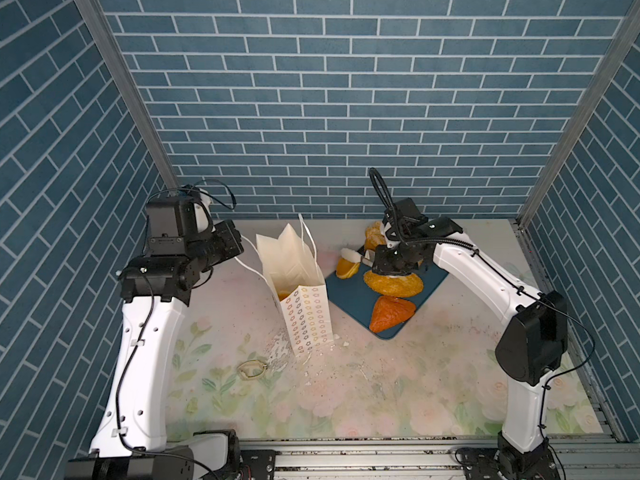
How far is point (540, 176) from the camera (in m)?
1.137
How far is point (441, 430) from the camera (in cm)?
80.4
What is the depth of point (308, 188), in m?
1.181
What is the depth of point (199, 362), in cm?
91.5
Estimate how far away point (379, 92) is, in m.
0.931
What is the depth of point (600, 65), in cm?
87.3
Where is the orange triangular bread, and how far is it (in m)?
(387, 312), 0.955 m
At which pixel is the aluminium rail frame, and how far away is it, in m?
(631, 479), 0.746 m
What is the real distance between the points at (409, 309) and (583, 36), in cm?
79.5
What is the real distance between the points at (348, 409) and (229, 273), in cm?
55.2
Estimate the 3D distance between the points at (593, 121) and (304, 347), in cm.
98.6
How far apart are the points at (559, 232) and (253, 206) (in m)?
1.014
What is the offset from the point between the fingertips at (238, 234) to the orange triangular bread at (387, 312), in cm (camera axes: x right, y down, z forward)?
34.0, 20.3, 22.9
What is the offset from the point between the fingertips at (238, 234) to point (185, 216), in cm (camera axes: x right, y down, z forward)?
-1.6, -1.7, -20.4
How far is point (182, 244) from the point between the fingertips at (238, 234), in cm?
22.2
